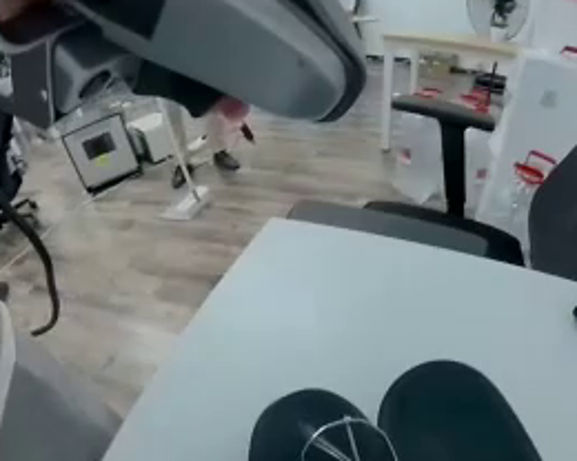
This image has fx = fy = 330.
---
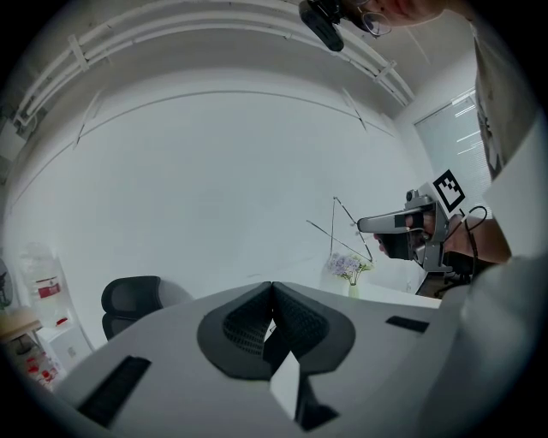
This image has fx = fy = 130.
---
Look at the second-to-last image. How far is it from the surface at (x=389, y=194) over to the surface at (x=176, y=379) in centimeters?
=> 177.4
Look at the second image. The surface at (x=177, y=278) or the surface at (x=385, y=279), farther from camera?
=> surface at (x=385, y=279)
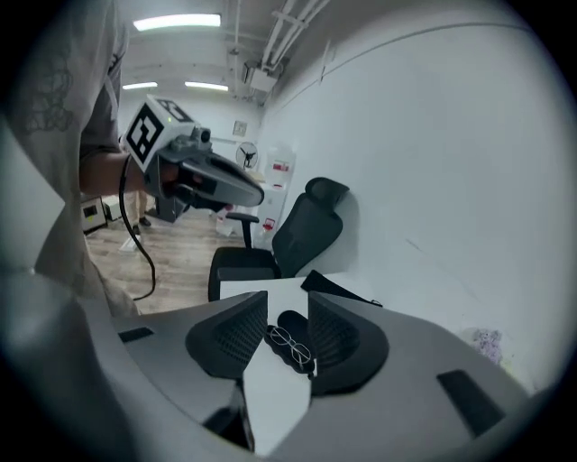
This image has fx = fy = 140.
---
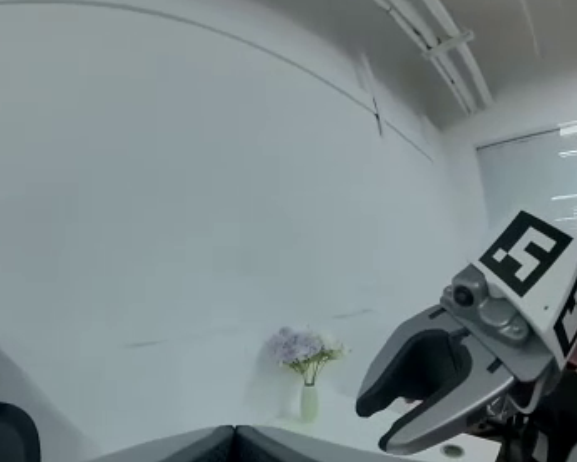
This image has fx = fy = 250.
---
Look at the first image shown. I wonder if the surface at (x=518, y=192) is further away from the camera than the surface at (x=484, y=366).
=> yes
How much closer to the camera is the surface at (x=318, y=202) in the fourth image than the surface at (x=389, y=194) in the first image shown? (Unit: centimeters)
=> 90.8
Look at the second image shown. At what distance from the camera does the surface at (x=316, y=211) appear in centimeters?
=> 62.3
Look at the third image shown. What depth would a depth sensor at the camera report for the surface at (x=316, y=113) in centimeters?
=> 97.6
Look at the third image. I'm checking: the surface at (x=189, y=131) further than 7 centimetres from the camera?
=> yes
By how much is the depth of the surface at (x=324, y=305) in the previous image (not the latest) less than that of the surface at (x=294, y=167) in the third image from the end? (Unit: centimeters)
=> 54.0
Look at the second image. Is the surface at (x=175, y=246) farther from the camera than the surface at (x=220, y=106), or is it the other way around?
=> surface at (x=220, y=106)
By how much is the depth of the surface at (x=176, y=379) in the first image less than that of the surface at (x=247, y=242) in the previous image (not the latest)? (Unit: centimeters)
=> 83.6
